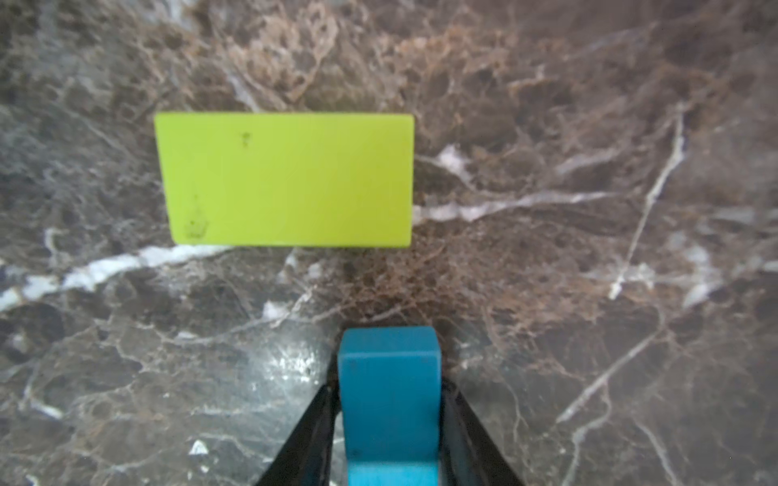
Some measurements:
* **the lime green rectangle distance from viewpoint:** 66 mm
